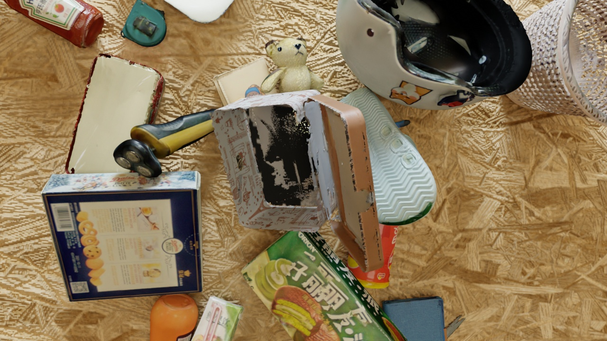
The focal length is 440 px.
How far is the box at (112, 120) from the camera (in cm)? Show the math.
Endpoints: (131, 61), (101, 172)
Real span ≈ 15.5 cm
Apparent span = sqrt((131 - 101)^2 + (172 - 61)^2) = 115 px
Depth = focal length * real span / apparent span = 440 * 15.5 / 115 = 59.3 cm
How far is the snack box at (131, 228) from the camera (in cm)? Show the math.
Endpoints: (51, 233), (201, 233)
Real span ≈ 20.1 cm
Apparent span = 201 - 51 = 150 px
Depth = focal length * real span / apparent span = 440 * 20.1 / 150 = 59.0 cm
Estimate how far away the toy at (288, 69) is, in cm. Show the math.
Endpoints: (260, 85), (323, 84)
Real span ≈ 9.1 cm
Apparent span = sqrt((323 - 260)^2 + (85 - 84)^2) = 63 px
Depth = focal length * real span / apparent span = 440 * 9.1 / 63 = 63.6 cm
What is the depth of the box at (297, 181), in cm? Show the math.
Endpoints: (214, 112), (382, 264)
Real span ≈ 28.0 cm
Apparent span = sqrt((382 - 214)^2 + (264 - 112)^2) = 227 px
Depth = focal length * real span / apparent span = 440 * 28.0 / 227 = 54.3 cm
